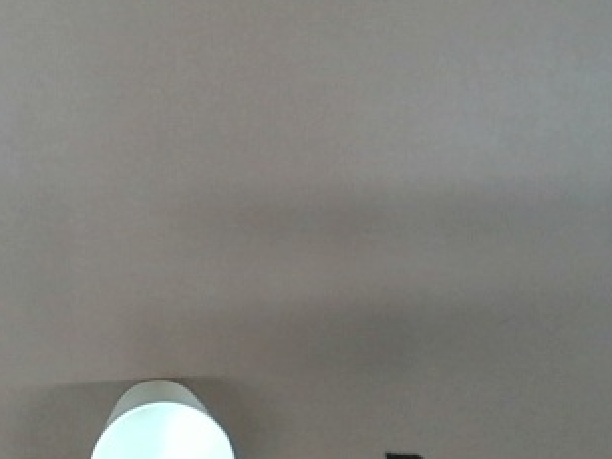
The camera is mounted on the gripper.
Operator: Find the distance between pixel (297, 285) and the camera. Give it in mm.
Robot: 497
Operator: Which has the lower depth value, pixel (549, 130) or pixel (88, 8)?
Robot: pixel (88, 8)
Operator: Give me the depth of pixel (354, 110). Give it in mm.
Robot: 496
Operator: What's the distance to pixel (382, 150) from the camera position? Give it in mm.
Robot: 502
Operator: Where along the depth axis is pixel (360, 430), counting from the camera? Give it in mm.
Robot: 515
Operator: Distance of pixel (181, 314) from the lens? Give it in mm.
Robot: 481
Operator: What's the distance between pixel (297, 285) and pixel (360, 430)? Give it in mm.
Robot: 105
